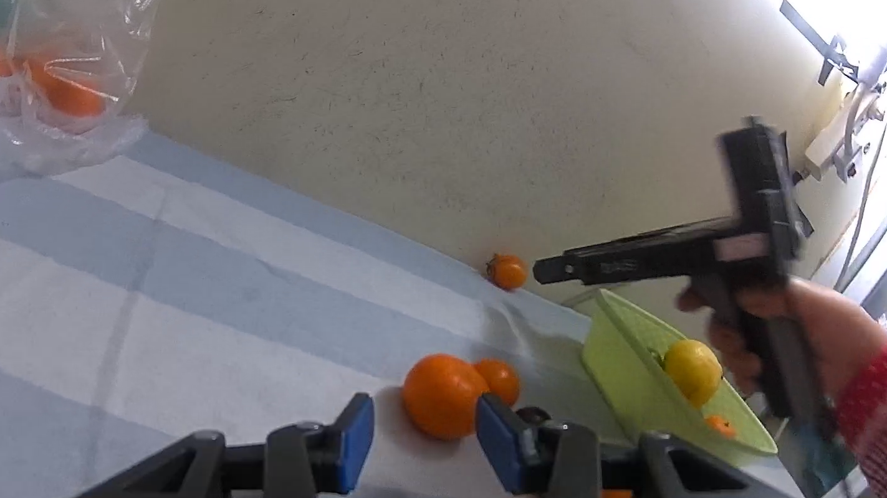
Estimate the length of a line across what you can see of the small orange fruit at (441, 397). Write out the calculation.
Actual size: about 3.5 cm
Opposite edges: (429, 434), (456, 357)
Size in pixels = sqrt((456 - 429)^2 + (434 - 357)^2) = 82 px
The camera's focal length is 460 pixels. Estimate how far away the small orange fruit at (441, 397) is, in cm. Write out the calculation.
Distance from the camera = focal length * actual size / size in pixels = 460 * 3.5 / 82 = 19.6 cm
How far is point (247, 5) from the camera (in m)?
0.247
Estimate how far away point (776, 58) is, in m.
0.338
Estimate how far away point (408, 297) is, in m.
0.292
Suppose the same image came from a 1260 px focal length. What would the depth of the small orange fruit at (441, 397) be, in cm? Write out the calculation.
Distance from the camera = focal length * actual size / size in pixels = 1260 * 3.5 / 82 = 53.8 cm
